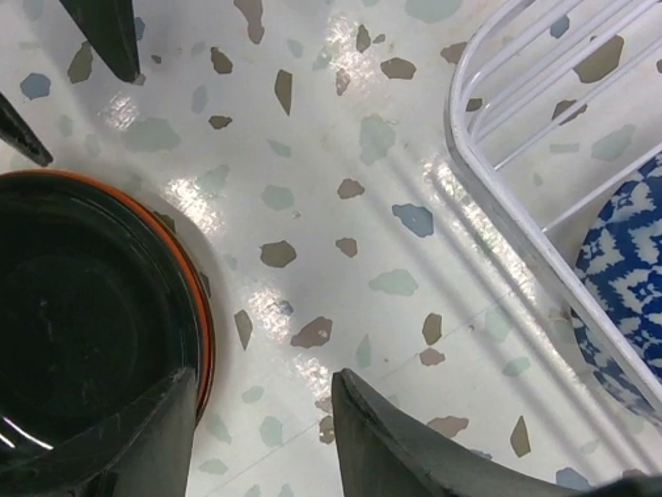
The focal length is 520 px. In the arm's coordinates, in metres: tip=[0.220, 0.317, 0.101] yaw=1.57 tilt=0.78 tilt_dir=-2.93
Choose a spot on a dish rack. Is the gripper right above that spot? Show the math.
Dish rack: at (542, 49)
Going straight down, the gripper lands at: (303, 335)
Offset right in the image ≈ 0.093 m
Offset up in the image ≈ 0.116 m
Image right, in the arm's axes = (cos(yaw), sin(yaw)) = (cos(1.57), sin(1.57)) = (0.001, 1.000)
Image up, in the arm's axes = (-sin(yaw), cos(yaw)) = (-1.000, 0.001)
Move = offset right × image right + offset up × image up = 0.093 × (0.001, 1.000) + 0.116 × (-1.000, 0.001) = (-0.116, 0.093) m
Goal = tip + move = (0.220, 0.317) + (-0.116, 0.093) = (0.104, 0.410) m
Distance to move = √((-0.116)² + 0.093²) = 0.149 m
Lined up (within 0.02 m)? 0.149 ≥ 0.02, so no
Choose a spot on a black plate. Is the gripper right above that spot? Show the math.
Black plate: at (47, 304)
Going straight down, the gripper lands at: (303, 335)
Offset right in the image ≈ -0.121 m
Offset up in the image ≈ 0.012 m
Image right, in the arm's axes = (cos(yaw), sin(yaw)) = (cos(1.57), sin(1.57)) = (0.001, 1.000)
Image up, in the arm's axes = (-sin(yaw), cos(yaw)) = (-1.000, 0.001)
Move = offset right × image right + offset up × image up = -0.121 × (0.001, 1.000) + 0.012 × (-1.000, 0.001) = (-0.012, -0.121) m
Goal = tip + move = (0.220, 0.317) + (-0.012, -0.121) = (0.208, 0.196) m
Distance to move = √((-0.012)² + (-0.121)²) = 0.122 m
Lined up (within 0.02 m)? 0.122 ≥ 0.02, so no
